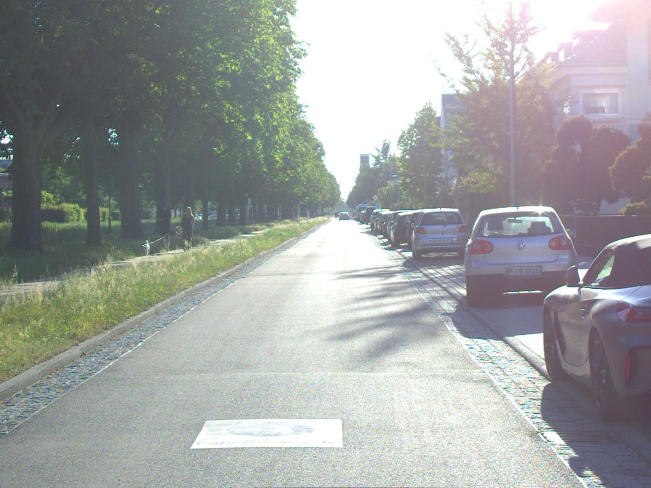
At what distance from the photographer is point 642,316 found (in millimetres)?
9542

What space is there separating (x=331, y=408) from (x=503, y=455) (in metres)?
2.28

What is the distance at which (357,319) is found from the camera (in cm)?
1922

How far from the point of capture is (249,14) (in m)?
36.8

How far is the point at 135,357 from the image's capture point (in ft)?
48.8

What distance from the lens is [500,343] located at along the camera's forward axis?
16333mm

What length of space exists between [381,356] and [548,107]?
4249 centimetres

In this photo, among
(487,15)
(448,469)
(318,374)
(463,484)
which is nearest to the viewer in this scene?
(463,484)

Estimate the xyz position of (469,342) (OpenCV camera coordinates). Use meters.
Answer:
(1.70, 1.15, 16.41)

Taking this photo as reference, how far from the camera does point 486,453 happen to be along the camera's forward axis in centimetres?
895

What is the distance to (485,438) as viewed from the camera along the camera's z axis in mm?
9629

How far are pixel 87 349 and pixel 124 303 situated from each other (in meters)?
4.39

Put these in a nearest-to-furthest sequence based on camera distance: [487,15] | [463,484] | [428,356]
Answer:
[463,484], [428,356], [487,15]

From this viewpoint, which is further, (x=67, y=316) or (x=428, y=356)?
(x=67, y=316)

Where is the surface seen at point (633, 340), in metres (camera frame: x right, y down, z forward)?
(2.10, 0.66, 9.48)

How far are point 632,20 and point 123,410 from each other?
38180 millimetres

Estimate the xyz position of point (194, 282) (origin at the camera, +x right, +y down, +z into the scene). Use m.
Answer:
(-2.54, 0.75, 27.03)

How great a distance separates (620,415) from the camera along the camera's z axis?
9842mm

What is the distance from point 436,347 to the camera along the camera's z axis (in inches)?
616

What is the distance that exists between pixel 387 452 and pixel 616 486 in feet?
5.30

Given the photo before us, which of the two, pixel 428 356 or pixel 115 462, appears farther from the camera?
pixel 428 356

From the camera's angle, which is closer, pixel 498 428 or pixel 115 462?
pixel 115 462

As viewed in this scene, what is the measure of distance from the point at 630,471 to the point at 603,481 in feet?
1.41
